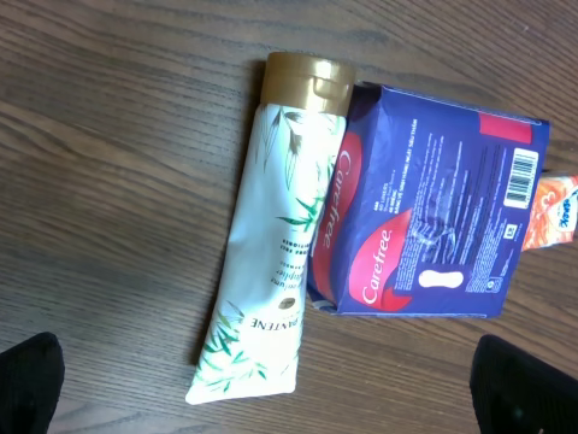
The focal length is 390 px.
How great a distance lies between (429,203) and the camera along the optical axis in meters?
0.211

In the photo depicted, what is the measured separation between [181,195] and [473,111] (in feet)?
0.554

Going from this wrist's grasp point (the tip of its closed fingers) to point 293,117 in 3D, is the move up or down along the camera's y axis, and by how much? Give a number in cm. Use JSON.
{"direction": "up", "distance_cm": 8.2}

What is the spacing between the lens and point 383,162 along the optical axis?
7.87 inches

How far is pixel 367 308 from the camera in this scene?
21.5 cm

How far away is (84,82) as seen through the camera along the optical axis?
0.201m

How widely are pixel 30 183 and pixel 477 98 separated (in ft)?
0.935

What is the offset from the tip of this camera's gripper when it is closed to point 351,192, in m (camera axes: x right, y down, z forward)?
(0.039, -0.047, 0.108)

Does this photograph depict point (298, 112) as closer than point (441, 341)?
Yes

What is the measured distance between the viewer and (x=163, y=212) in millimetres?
227

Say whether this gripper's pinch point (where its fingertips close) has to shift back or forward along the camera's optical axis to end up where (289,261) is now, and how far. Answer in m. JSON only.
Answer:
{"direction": "forward", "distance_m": 0.112}

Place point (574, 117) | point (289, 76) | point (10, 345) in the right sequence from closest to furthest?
point (289, 76), point (10, 345), point (574, 117)

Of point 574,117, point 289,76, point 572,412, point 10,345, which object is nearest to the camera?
point 572,412

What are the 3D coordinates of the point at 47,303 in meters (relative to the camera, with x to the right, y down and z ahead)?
(-0.141, 0.050, 0.217)

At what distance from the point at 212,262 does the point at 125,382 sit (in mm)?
96

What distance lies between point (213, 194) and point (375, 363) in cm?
17.6

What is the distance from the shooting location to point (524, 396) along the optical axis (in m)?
0.078

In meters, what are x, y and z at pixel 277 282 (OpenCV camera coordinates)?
(-0.006, 0.035, 0.210)

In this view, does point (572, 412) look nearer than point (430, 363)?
Yes

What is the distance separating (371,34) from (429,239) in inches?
5.08

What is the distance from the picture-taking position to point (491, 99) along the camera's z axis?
0.914 feet

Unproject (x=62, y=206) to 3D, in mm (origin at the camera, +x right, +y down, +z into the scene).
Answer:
(-127, -6, 209)

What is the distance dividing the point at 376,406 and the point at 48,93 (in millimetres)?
307

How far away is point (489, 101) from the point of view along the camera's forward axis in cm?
27.8

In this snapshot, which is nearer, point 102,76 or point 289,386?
point 102,76

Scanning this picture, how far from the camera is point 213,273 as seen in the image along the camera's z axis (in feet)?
0.800

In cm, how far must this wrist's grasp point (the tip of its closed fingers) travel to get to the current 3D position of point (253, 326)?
12.7
